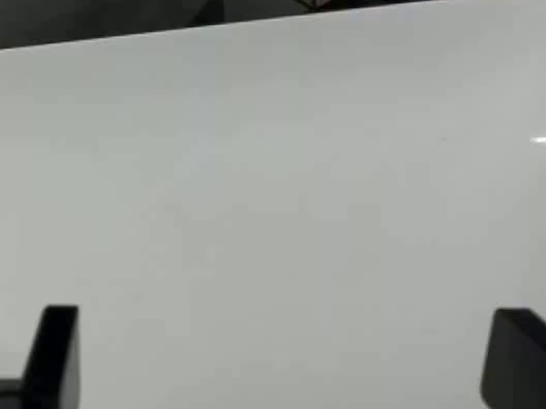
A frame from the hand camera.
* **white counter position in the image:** <246, 184>
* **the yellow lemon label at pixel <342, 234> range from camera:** Not in frame
